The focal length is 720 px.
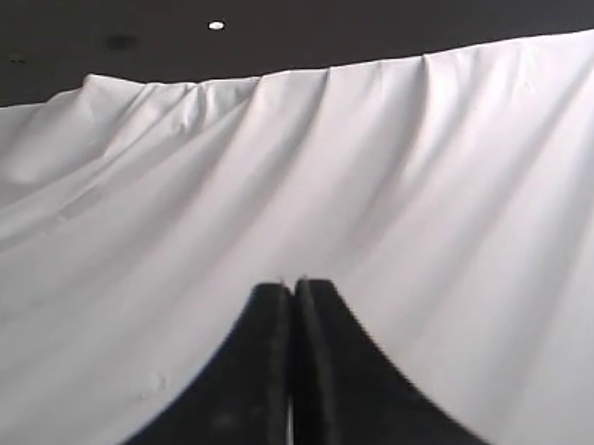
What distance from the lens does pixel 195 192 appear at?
3.217ft

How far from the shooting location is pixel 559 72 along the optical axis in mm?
1014

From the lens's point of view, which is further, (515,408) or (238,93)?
(238,93)

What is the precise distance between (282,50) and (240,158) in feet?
0.579

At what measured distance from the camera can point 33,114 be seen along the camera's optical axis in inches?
41.20

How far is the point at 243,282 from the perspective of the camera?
953 millimetres

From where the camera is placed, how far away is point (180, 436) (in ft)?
0.237

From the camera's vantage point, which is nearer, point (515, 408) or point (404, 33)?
point (515, 408)

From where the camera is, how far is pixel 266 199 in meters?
0.992

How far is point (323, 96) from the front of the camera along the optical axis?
104.2 cm

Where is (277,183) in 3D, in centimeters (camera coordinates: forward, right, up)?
(100.2, -2.7, 5.4)

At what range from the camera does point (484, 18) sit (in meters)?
1.050

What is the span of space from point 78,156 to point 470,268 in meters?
0.557

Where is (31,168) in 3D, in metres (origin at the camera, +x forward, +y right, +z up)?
(1.001, -0.368, 0.075)

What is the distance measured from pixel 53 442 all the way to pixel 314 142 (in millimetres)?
502

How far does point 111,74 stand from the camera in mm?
1028

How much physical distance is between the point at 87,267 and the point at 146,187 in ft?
0.426

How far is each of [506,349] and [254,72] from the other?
0.526 meters

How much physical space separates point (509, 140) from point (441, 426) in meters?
0.963

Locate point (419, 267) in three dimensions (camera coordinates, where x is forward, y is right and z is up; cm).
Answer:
(95.4, 15.9, -5.8)
